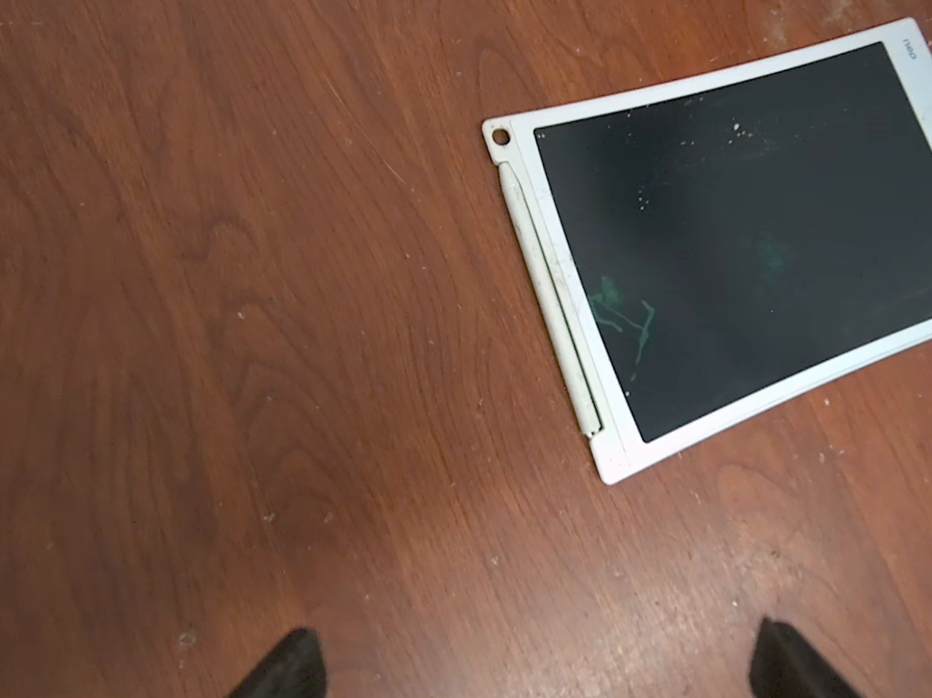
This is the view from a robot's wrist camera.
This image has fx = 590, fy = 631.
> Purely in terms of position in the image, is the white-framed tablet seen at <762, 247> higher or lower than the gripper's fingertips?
higher
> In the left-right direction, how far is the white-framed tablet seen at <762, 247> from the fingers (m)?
right by 0.104 m
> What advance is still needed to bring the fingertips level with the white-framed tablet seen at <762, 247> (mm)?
about 200 mm
